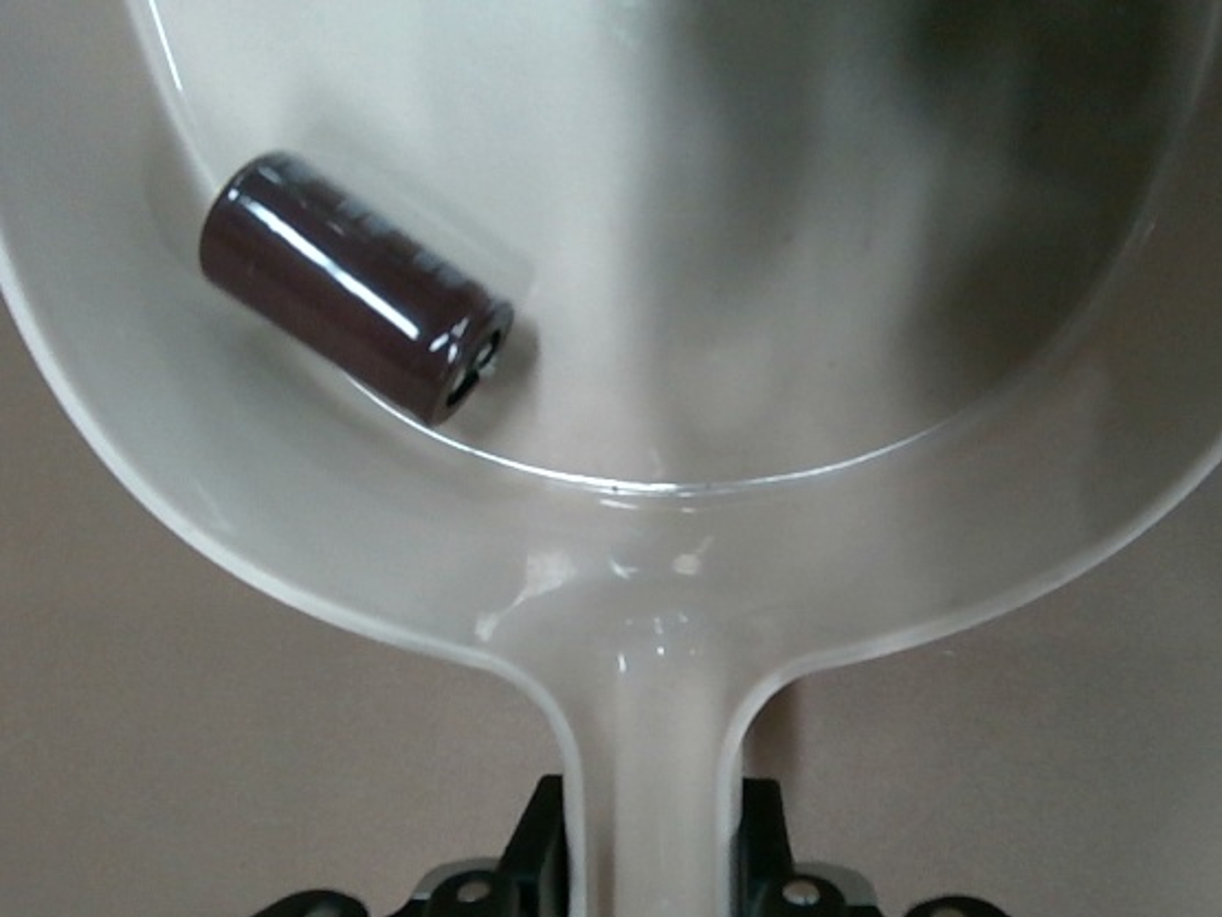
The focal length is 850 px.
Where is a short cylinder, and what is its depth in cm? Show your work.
Location: (357, 289)
Edges: (309, 345), (391, 225)
Span in the image = √((391 - 309)² + (345 - 225)²) = 145 px
Real span ≈ 2.8 cm
Distance from the camera = focal length · real span / span in the image = 850 · 2.8 / 145 = 16.4 cm
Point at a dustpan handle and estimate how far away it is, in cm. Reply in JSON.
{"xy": [653, 860], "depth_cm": 13.6}
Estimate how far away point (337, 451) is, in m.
0.166
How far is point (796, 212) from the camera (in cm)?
16.7
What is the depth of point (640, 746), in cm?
14.1
